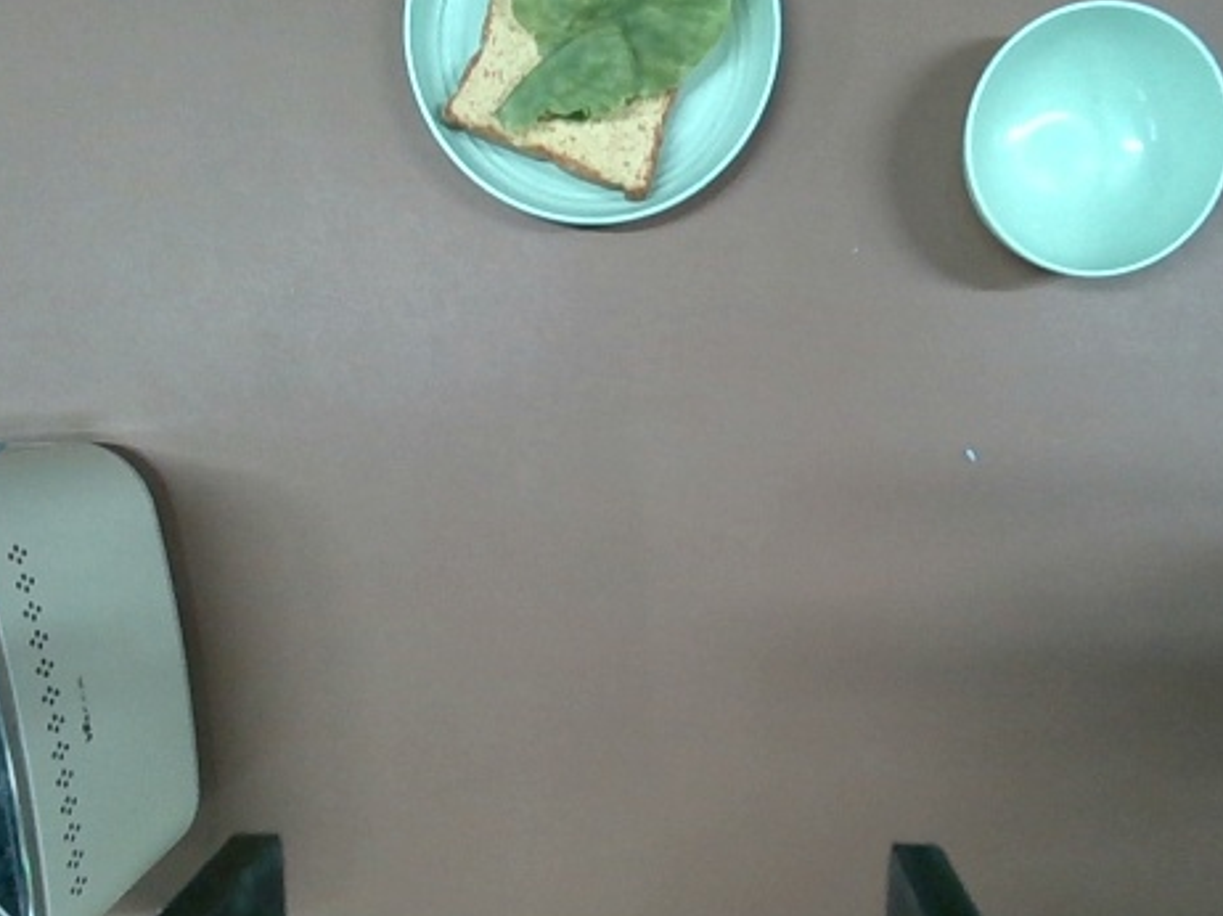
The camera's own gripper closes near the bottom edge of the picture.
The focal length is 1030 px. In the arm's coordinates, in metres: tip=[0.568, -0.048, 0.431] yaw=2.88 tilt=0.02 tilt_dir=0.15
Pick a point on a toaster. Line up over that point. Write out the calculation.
Toaster: at (35, 687)
Spot straight below the gripper: (647, 547)
Gap right in the image ~ -0.271 m
Gap up in the image ~ -0.038 m
Image right, in the arm's axes = (cos(yaw), sin(yaw)) = (cos(2.88), sin(2.88)) = (-0.966, 0.259)
Image up, in the arm's axes = (-sin(yaw), cos(yaw)) = (-0.259, -0.966)
Move = gap right * image right + gap up * image up = -0.271 * (-0.966, 0.259) + (-0.038) * (-0.259, -0.966) = (0.272, -0.033) m
Target = tip + move = (0.568, -0.048) + (0.272, -0.033) = (0.840, -0.081) m
Length of the move = sqrt(0.272**2 + (-0.033)**2) = 0.274 m
Lined up to begin with (within 0.02 m)? 0.274 >= 0.02, so no
